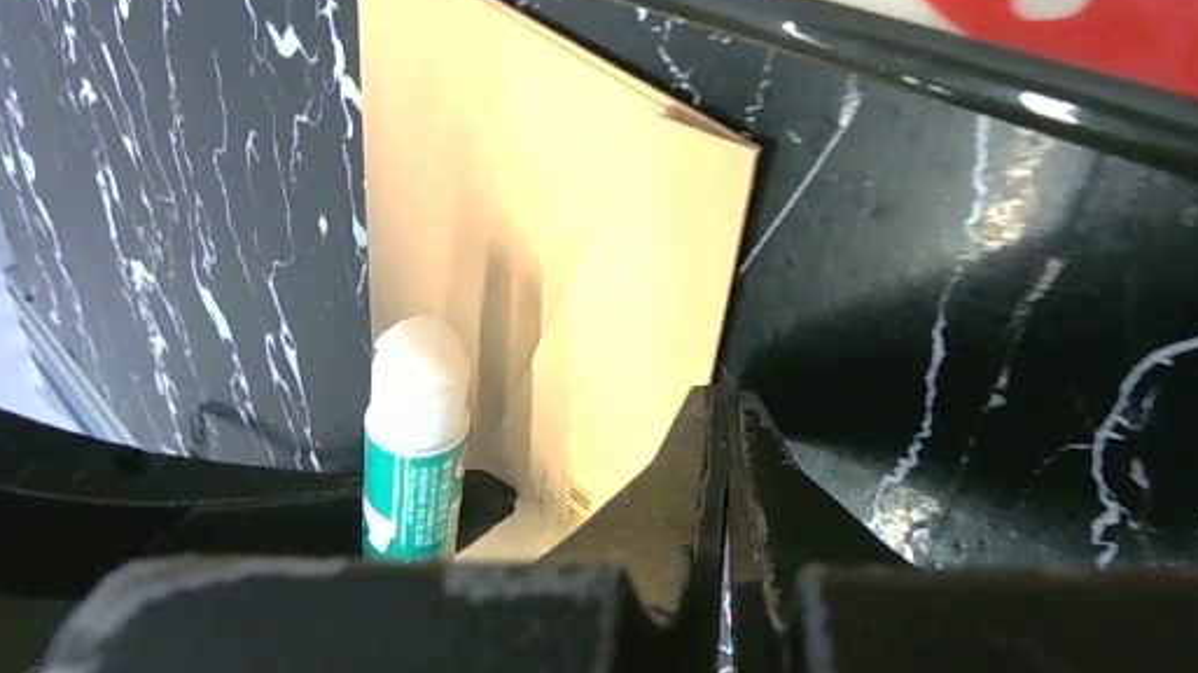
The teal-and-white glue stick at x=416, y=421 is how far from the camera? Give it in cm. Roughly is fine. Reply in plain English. The teal-and-white glue stick at x=416, y=421 is at a depth of 17 centimeters.
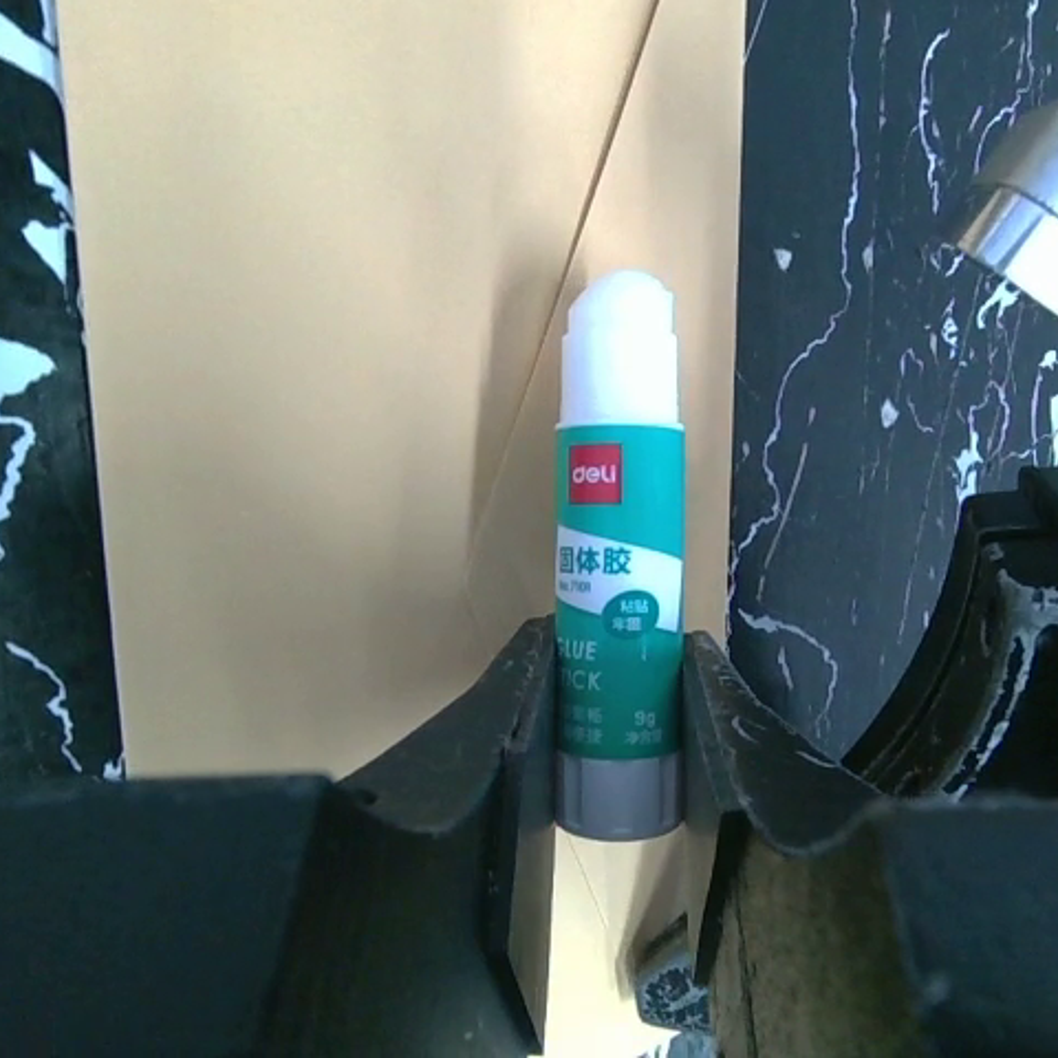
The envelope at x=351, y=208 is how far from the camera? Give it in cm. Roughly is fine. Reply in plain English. The envelope at x=351, y=208 is at a depth of 12 centimeters.
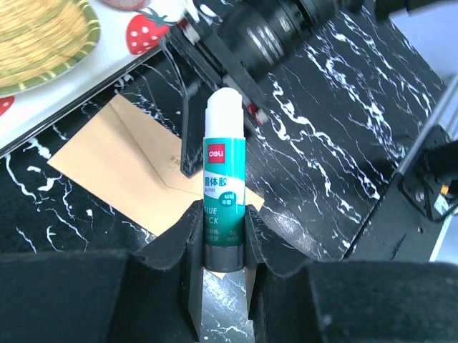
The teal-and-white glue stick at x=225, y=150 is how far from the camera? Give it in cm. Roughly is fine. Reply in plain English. The teal-and-white glue stick at x=225, y=150 is at a depth of 12 centimeters.
